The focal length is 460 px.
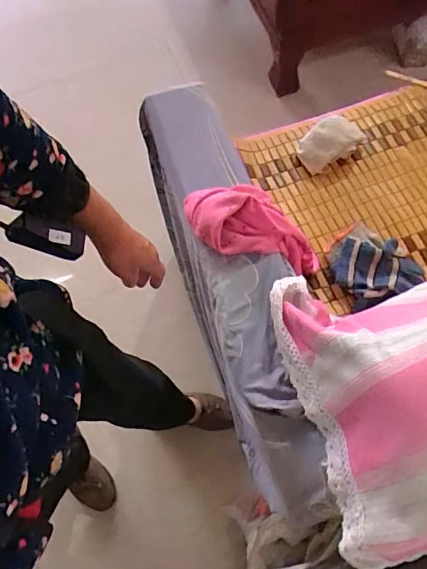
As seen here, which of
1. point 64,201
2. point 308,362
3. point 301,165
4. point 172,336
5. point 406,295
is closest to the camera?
point 64,201

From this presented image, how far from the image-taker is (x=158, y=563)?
108.6cm

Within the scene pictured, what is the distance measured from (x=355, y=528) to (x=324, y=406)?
13.4 centimetres

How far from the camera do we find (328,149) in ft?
3.07

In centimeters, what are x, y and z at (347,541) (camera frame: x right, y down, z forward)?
(14.8, 28.2, 49.6)

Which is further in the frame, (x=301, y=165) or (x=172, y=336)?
(x=172, y=336)

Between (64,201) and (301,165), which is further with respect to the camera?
(301,165)

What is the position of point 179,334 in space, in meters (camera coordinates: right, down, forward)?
(-0.087, 0.129, 1.206)

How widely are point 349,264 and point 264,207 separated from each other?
0.24 metres

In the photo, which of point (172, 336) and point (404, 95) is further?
point (172, 336)

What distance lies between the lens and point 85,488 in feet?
3.71

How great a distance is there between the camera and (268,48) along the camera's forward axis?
1.50 meters

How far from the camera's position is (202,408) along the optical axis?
116.3 centimetres

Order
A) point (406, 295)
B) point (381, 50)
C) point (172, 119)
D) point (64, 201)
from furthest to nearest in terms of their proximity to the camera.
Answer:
point (381, 50) → point (172, 119) → point (406, 295) → point (64, 201)

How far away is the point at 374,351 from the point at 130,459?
34.53 inches

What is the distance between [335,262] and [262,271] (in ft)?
0.72

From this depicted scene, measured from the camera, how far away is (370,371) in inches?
18.76

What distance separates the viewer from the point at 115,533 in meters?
1.12

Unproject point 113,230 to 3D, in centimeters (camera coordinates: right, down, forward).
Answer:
(-11.3, -6.2, 53.2)

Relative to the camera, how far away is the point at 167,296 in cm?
117.4

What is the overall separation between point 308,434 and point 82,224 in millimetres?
381

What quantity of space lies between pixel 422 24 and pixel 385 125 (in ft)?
2.62

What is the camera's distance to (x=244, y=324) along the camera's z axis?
0.69 metres
